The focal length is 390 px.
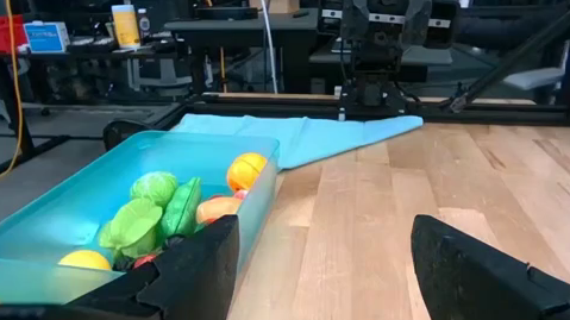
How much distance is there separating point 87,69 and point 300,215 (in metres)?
3.75

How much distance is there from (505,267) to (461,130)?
646 mm

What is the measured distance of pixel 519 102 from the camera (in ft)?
2.40

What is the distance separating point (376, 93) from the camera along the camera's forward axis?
0.70m

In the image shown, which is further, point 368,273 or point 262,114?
point 262,114

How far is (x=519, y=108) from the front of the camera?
70.8 cm

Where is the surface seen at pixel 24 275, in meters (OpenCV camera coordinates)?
(-0.180, 0.080, 0.266)

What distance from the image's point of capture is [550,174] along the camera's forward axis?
50.2 cm

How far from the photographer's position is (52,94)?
11.986ft

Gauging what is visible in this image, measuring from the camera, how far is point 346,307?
30.1cm

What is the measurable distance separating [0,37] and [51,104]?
175.8cm

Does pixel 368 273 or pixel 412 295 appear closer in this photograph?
pixel 412 295

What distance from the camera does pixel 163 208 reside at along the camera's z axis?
1.354 feet

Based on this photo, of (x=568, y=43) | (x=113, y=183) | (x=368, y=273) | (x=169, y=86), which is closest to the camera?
(x=368, y=273)

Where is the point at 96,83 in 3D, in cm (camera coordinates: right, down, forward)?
(-174.8, -70.8, 361.4)

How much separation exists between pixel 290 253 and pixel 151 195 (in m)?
0.16

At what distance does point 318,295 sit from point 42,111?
3.98 m

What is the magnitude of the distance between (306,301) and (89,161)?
2.65 m

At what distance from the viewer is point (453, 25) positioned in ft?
1.68

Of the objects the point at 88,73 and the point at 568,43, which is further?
the point at 88,73

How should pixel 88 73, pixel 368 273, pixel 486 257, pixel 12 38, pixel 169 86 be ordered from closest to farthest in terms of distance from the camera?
pixel 486 257, pixel 368 273, pixel 12 38, pixel 169 86, pixel 88 73

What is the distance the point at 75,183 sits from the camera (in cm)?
38.6

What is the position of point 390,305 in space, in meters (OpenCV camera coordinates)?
(0.084, 0.115, 0.301)
